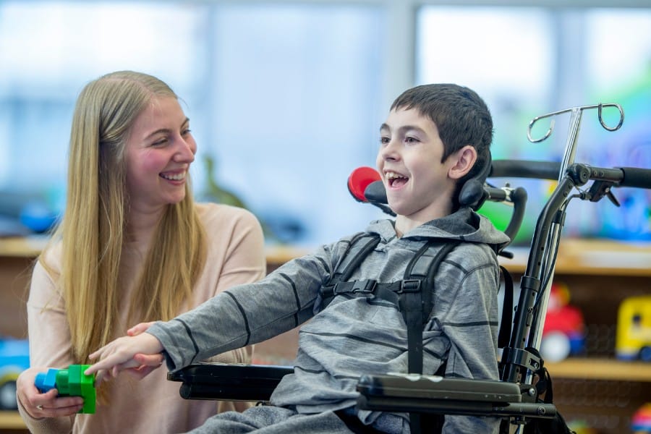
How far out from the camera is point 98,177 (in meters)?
3.27

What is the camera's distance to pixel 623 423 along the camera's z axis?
20.0 ft

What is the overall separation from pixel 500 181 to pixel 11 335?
2.00 metres

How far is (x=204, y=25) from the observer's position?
6.36 metres

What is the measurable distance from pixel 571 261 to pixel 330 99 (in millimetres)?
1237

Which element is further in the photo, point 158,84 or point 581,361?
point 581,361

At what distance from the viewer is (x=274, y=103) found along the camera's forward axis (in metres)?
6.34

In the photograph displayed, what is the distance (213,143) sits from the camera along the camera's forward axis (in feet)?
20.7

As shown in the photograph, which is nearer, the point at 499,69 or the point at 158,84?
the point at 158,84

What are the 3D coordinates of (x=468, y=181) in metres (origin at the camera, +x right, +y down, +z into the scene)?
(0.24, -0.06, 2.74)

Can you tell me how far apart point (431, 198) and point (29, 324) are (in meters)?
0.99

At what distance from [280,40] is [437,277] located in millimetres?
3868

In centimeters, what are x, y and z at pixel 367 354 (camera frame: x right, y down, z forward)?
(7, 22, 258)

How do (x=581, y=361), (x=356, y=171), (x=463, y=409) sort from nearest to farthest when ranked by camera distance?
(x=463, y=409) → (x=356, y=171) → (x=581, y=361)

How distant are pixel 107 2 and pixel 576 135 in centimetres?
379

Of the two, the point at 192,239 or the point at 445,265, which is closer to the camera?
the point at 445,265

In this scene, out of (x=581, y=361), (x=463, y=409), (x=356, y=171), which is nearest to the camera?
(x=463, y=409)

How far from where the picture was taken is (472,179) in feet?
9.04

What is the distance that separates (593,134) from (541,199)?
0.32 m

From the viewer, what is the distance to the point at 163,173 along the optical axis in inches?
129

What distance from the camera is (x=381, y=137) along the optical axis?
285 centimetres

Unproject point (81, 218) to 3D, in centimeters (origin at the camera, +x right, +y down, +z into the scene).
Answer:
(-50, 0, 325)

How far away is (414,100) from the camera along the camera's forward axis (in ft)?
9.16
